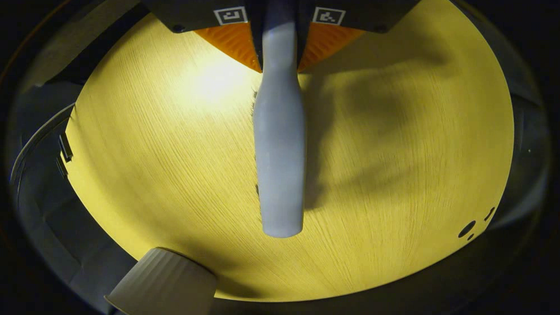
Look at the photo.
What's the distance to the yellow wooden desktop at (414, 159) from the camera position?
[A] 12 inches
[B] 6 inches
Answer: [B] 6 inches
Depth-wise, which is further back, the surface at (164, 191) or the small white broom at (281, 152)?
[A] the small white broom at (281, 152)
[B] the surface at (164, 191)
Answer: [B] the surface at (164, 191)
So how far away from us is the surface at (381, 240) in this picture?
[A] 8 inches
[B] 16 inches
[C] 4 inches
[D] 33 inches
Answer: [A] 8 inches
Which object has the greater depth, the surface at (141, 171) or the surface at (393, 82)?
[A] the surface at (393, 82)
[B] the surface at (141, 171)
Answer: [B] the surface at (141, 171)
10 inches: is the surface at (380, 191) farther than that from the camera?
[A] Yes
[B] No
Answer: [B] No
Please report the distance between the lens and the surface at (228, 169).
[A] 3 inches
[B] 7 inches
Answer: [B] 7 inches
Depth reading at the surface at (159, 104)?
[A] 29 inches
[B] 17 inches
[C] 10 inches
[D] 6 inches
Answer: [D] 6 inches
